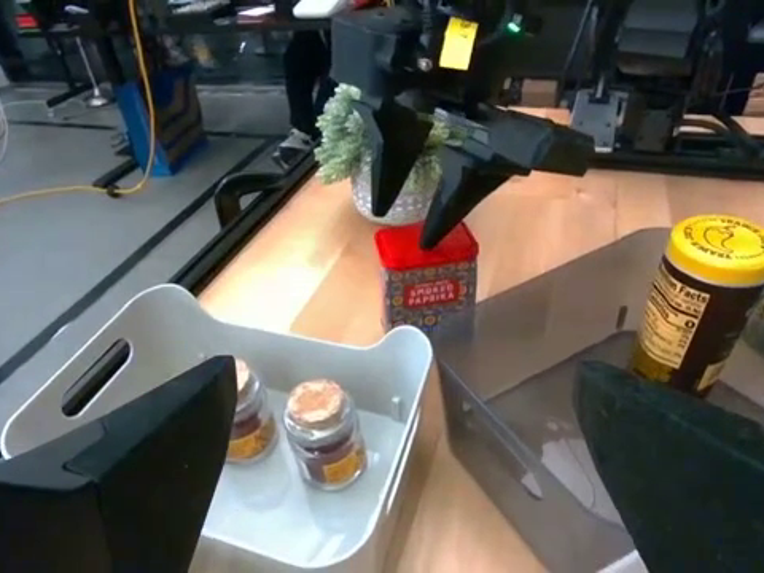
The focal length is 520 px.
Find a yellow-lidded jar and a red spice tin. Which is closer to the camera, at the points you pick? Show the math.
Yellow-lidded jar: pixel (699, 303), depth ≈ 26.9 cm
Red spice tin: pixel (428, 279), depth ≈ 34.2 cm
Depths: 26.9 < 34.2
Closer to the camera: yellow-lidded jar
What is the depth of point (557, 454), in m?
0.30
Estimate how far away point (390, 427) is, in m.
0.33
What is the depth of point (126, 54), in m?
2.41
